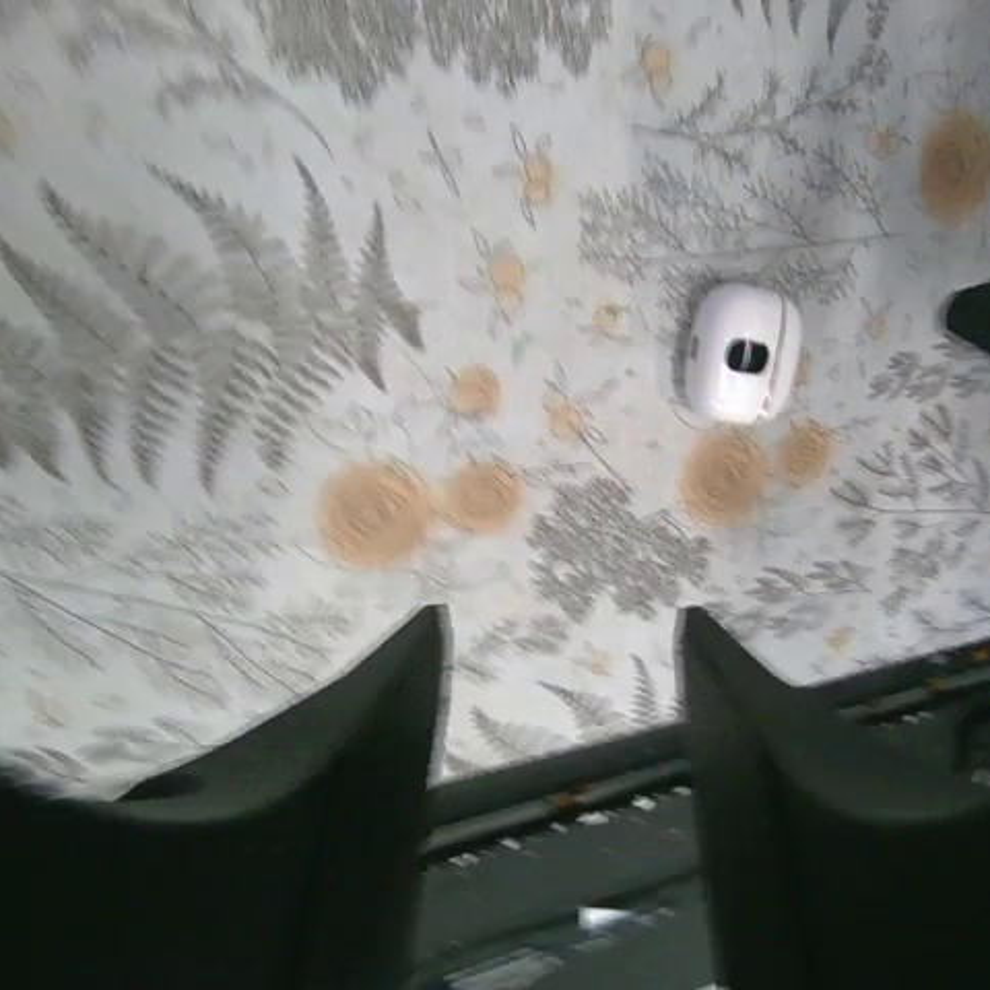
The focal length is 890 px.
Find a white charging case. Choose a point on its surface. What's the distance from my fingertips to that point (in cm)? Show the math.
Where the fingertips would meet: pixel (566, 616), depth ≈ 14.9 cm
White charging case: pixel (741, 349), depth ≈ 34.0 cm
Ahead = object depth - fingertip depth = 34.0 - 14.9 = 19.1 cm
Right of the fingertips ≈ 6.4 cm
Down from the fingertips ≈ -7.8 cm
Total distance = sqrt(ahead^2 + right^2 + down^2) = sqrt(19.1^2 + 6.4^2 + (-7.8)^2) = 21.6 cm
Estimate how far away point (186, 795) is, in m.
0.069
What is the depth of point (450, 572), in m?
0.335
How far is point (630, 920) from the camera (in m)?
0.413
